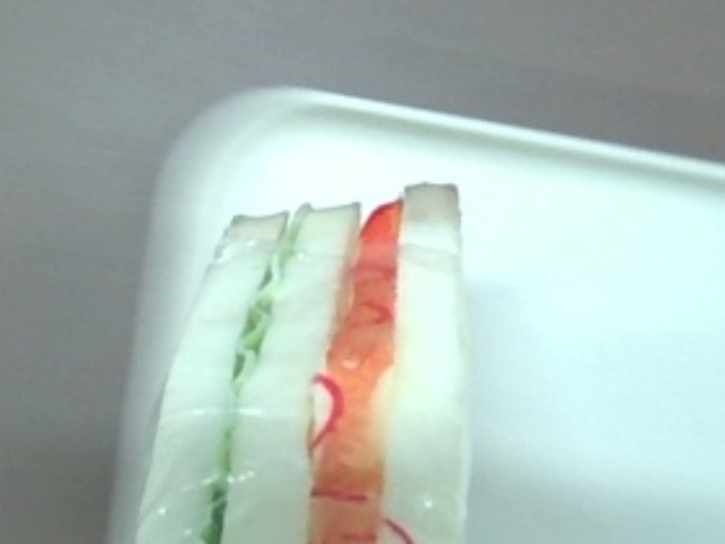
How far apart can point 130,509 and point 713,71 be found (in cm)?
20.1

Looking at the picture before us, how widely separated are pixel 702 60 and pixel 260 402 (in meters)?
0.191

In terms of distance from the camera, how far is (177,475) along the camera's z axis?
139 millimetres

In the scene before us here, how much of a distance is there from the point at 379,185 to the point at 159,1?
7.7cm

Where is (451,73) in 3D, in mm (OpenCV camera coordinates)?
(24, -53, 282)

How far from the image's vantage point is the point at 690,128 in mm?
282

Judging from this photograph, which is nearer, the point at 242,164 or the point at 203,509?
the point at 203,509

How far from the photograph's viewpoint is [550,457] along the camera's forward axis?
0.275 metres

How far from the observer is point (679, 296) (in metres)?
0.277

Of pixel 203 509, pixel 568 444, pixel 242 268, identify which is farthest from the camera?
pixel 568 444

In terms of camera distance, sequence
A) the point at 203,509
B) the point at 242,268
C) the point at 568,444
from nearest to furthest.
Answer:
the point at 203,509
the point at 242,268
the point at 568,444

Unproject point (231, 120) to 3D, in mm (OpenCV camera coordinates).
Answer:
(-35, -40, 281)

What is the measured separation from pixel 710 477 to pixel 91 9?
21.2 centimetres

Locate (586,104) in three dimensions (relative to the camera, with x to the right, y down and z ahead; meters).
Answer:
(0.061, -0.044, 0.282)

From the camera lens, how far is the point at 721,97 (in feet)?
0.927

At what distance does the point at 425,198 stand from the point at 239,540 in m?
0.081

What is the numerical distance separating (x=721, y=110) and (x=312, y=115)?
0.366 feet

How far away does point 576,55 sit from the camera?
283mm

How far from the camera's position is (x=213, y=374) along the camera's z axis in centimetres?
15.1

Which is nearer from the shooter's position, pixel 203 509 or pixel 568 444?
pixel 203 509

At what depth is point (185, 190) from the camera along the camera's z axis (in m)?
0.280

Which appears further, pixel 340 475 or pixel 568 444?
pixel 568 444

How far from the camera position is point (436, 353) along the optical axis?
0.502 ft
